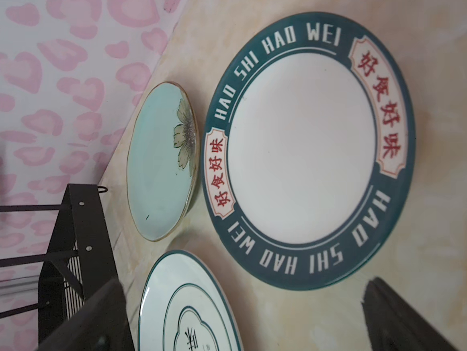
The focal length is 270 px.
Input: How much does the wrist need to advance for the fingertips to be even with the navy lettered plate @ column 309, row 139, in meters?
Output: 0.145 meters.
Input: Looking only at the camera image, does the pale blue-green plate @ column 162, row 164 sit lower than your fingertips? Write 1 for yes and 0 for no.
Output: 0.
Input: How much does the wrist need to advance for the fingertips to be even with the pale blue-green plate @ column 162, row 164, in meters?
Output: 0.277 meters.
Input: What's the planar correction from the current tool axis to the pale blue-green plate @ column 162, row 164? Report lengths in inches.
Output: Left by 4.7 inches; down by 4.6 inches.
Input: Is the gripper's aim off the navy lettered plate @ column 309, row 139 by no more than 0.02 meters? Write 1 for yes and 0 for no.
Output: 0
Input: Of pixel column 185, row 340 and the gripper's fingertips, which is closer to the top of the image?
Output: The gripper's fingertips.
